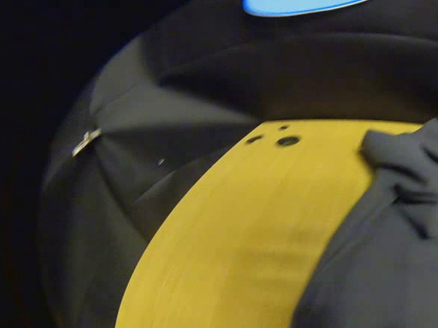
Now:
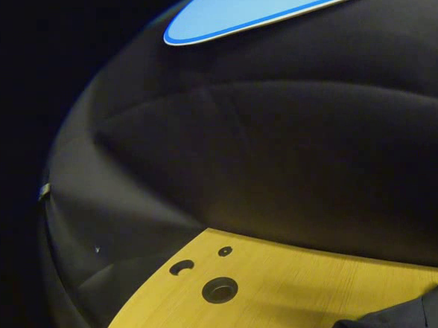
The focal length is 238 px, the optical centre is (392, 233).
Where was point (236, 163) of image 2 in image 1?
[302, 71]
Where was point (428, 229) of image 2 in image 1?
[412, 98]
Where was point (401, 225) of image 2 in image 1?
[396, 96]
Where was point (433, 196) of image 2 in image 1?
[412, 79]
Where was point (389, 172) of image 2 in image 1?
[388, 69]
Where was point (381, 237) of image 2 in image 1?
[386, 105]
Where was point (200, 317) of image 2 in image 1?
[278, 153]
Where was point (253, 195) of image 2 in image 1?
[310, 88]
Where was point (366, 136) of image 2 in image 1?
[376, 53]
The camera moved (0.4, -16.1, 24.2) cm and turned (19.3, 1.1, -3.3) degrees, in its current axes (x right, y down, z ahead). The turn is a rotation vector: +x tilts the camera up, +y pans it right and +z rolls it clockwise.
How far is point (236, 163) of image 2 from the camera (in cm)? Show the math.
In image 1: (302, 71)
Lens distortion: too large to triangulate
Depth: about 22.1 cm
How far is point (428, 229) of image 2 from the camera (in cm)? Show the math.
In image 1: (412, 98)
Lens distortion: too large to triangulate
Depth: about 28.4 cm
